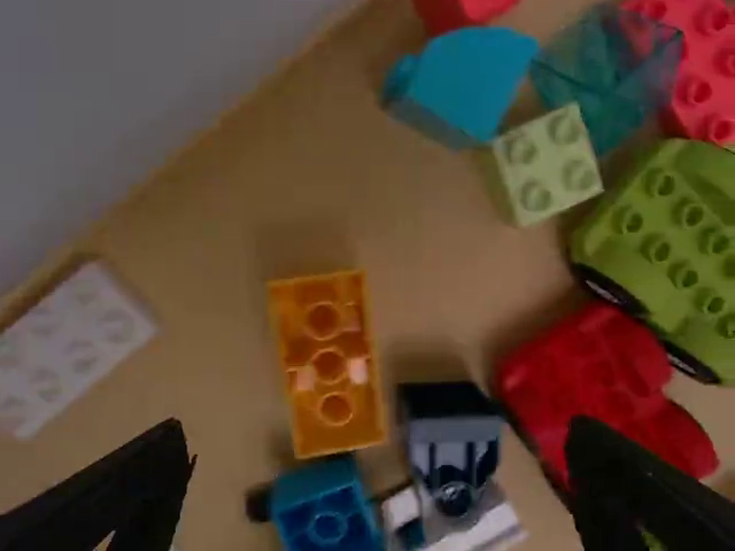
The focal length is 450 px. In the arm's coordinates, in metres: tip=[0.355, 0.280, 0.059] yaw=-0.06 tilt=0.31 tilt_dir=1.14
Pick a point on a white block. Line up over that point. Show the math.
White block: at (69, 346)
Going straight down, the gripper lands at: (359, 354)
Offset right in the picture ≈ -0.100 m
Offset up in the picture ≈ 0.002 m
Picture right, in the arm's axes = (cos(yaw), sin(yaw)) = (cos(-0.06), sin(-0.06)) = (0.998, -0.060)
Picture up, in the arm's axes = (-sin(yaw), cos(yaw)) = (0.060, 0.998)
Move = offset right × picture right + offset up × picture up = -0.100 × (0.998, -0.060) + 0.002 × (0.060, 0.998) = (-0.100, 0.008) m
New position = tip + move = (0.355, 0.280) + (-0.100, 0.008) = (0.255, 0.288) m
Distance to move = √((-0.100)² + 0.008²) = 0.100 m
Lined up already (within 0.02 m)? 0.100 ≥ 0.02, so no
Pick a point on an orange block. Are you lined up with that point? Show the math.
Orange block: at (330, 362)
Going straight down, the gripper lands at: (359, 354)
Offset right in the picture ≈ -0.010 m
Offset up in the picture ≈ -0.004 m
Picture right, in the arm's axes = (cos(yaw), sin(yaw)) = (cos(-0.06), sin(-0.06)) = (0.998, -0.060)
Picture up, in the arm's axes = (-sin(yaw), cos(yaw)) = (0.060, 0.998)
Move = offset right × picture right + offset up × picture up = -0.010 × (0.998, -0.060) + (-0.004) × (0.060, 0.998) = (-0.010, -0.003) m
New position = tip + move = (0.355, 0.280) + (-0.010, -0.003) = (0.345, 0.277) m
Distance to move = √((-0.010)² + (-0.003)²) = 0.010 m
Lined up (within 0.02 m)? 0.010 < 0.02, so yes
